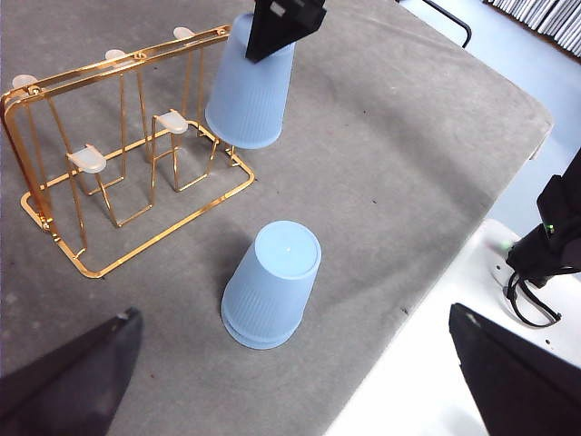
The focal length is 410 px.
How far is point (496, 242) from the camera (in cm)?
58.9
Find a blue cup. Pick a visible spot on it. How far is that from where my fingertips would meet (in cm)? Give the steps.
Where the fingertips would meet: pixel (300, 317), depth ≈ 12.3 cm
Blue cup: pixel (267, 292), depth ≈ 34.1 cm
Forward = object depth - fingertip depth = 34.1 - 12.3 = 21.8 cm
Right of the fingertips ≈ -2.6 cm
Down from the fingertips ≈ 3.2 cm
Distance = sqrt(forward^2 + right^2 + down^2) = sqrt(21.8^2 + (-2.6)^2 + 3.2^2) = 22.2 cm
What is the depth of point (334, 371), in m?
0.42
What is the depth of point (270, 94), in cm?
40.3
